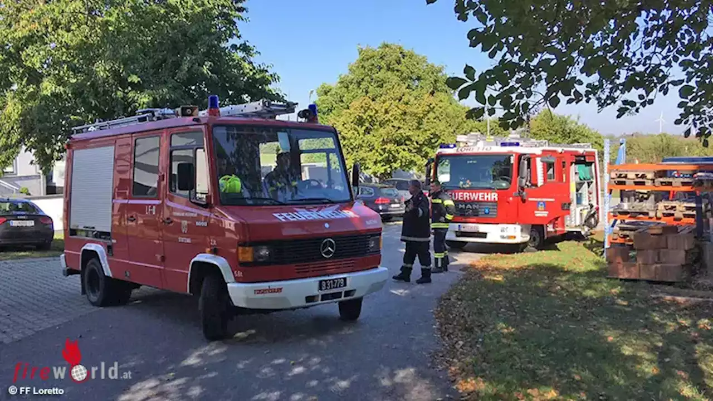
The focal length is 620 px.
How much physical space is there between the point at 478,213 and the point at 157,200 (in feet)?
27.4

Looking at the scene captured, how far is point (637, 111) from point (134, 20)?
46.3 feet

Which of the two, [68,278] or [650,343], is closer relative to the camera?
[650,343]

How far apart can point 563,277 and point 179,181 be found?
269 inches

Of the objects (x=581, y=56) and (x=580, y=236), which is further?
(x=580, y=236)

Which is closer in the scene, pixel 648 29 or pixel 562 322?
pixel 648 29

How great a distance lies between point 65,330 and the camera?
24.0 ft

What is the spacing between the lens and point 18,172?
36.2 metres

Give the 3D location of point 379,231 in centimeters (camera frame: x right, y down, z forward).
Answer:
(27, 37, 729)

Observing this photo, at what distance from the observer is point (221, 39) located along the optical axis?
16922 millimetres

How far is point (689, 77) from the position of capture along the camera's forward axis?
419 centimetres

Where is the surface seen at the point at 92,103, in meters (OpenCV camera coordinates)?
(-6.74, -2.47, 15.77)

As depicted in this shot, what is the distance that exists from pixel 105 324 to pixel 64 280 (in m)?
4.14

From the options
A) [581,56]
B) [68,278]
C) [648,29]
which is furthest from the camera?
[68,278]

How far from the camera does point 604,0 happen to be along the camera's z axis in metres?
3.52

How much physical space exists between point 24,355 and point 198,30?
11.5 meters

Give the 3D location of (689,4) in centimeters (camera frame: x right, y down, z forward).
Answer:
(201, -118, 372)

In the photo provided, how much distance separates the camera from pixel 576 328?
6.95 meters

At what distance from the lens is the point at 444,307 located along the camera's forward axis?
8.50 m

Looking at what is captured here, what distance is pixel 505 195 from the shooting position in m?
13.6

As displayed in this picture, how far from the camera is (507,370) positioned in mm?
5527

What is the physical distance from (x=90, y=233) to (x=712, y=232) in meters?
9.66

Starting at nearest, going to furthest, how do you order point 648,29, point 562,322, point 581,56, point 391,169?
point 581,56 < point 648,29 < point 562,322 < point 391,169
